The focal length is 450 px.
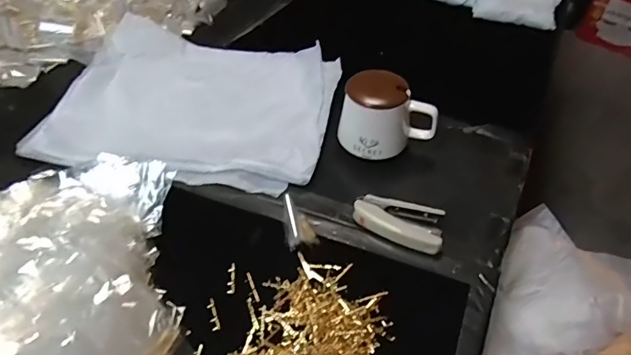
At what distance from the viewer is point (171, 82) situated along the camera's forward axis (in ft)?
2.140

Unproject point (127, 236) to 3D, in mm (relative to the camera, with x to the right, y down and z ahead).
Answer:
(-195, 61, 474)

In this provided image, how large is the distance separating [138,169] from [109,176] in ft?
0.102

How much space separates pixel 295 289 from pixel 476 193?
254mm

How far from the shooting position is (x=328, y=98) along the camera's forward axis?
0.616 meters

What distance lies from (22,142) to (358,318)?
45.8 centimetres

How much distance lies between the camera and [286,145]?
1.860ft

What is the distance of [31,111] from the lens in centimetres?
64.6

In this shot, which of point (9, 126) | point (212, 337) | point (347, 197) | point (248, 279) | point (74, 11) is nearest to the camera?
point (212, 337)

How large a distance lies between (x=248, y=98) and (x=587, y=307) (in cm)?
51.2

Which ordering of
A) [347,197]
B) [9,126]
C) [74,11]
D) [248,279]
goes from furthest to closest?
[74,11] > [9,126] > [347,197] > [248,279]

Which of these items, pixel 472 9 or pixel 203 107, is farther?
pixel 472 9

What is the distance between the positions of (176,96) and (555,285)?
1.847 feet

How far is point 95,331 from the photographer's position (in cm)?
37.8

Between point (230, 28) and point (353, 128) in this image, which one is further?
point (230, 28)

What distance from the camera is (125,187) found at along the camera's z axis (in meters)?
0.502

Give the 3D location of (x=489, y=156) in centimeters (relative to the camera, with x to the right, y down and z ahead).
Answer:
(22.9, -2.8, 58.9)

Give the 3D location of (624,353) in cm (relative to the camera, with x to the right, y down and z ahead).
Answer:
(36.8, 20.9, 52.8)

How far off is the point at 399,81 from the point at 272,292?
283mm

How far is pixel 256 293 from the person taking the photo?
44.8cm

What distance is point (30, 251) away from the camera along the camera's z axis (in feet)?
1.387

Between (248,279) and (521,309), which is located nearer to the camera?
(248,279)

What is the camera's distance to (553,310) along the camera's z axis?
1.779 ft
